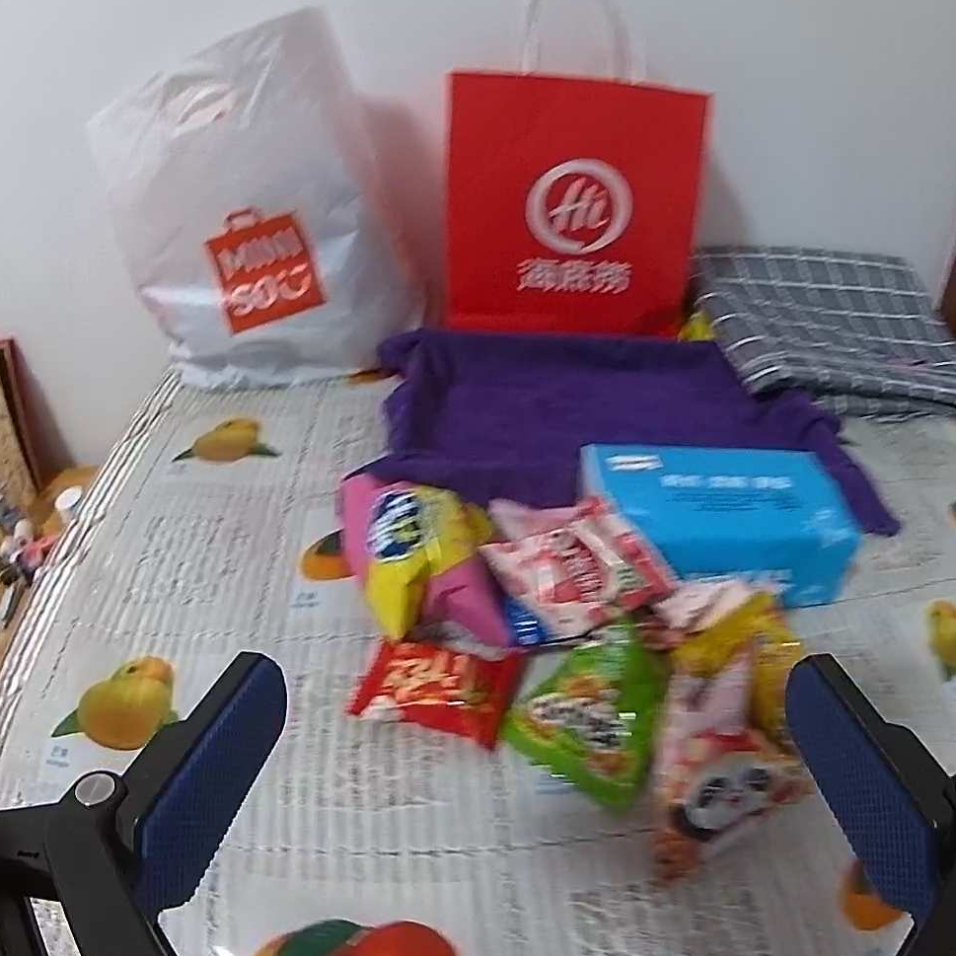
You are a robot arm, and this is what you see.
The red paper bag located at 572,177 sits 464 millimetres from the camera.
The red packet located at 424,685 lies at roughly 262 millimetres from the camera.
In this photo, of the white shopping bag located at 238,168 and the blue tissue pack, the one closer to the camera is the blue tissue pack.
